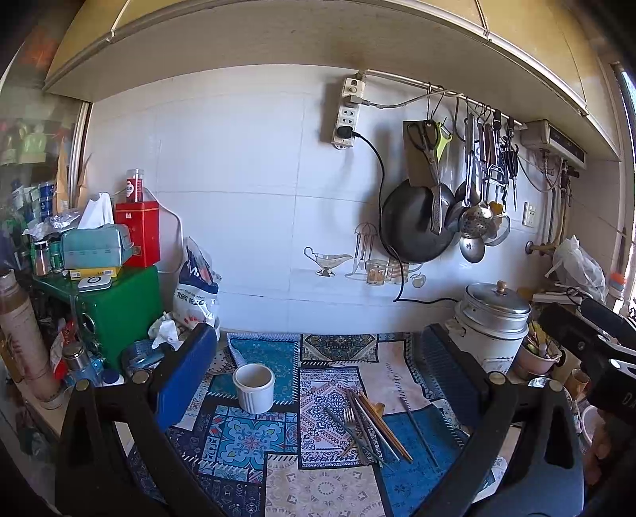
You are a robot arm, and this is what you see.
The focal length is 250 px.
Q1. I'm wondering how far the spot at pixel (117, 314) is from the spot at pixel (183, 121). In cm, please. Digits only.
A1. 56.3

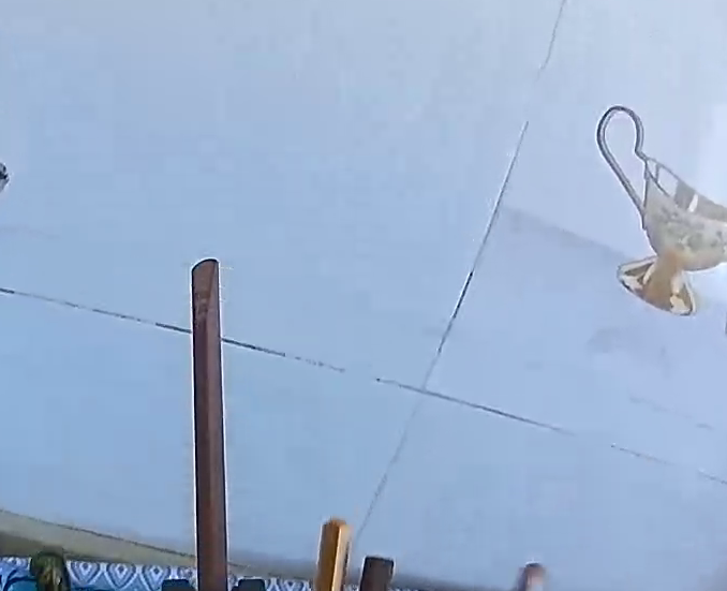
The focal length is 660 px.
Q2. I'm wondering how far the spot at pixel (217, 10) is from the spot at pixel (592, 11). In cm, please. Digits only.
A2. 15.7

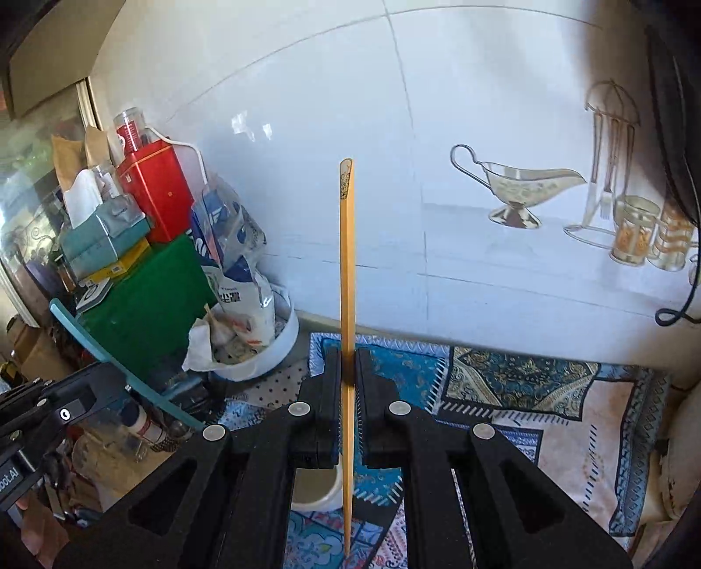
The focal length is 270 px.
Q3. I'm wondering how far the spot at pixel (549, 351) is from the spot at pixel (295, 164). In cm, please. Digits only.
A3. 42.1

